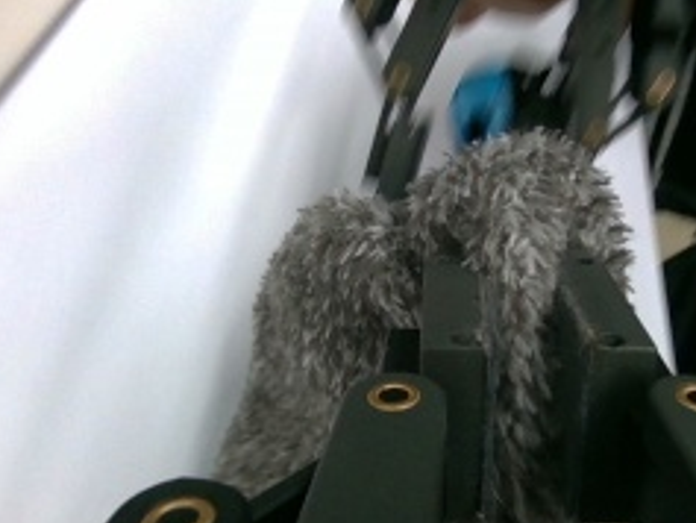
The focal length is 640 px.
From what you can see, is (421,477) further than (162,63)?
No

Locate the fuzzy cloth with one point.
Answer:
(330, 298)

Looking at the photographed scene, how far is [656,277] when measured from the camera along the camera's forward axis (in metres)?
0.272

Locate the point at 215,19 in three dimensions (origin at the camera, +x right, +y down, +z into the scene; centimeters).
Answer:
(-6.5, -12.3, 33.6)

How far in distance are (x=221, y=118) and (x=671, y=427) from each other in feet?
0.898

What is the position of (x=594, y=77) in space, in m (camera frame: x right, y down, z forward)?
(0.067, -0.050, 0.163)

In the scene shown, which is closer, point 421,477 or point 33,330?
point 421,477

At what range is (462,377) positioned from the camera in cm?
7.5

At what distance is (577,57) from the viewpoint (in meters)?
0.164

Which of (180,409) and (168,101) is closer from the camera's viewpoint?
(180,409)

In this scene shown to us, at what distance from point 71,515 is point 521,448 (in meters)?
0.190

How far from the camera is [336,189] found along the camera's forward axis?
28.8 centimetres

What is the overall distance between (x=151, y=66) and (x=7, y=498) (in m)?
0.194

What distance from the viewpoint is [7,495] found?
22.8 cm

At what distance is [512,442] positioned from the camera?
3.26 inches

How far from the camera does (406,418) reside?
0.066 m

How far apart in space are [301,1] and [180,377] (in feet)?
0.688

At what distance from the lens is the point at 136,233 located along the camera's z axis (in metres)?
0.275
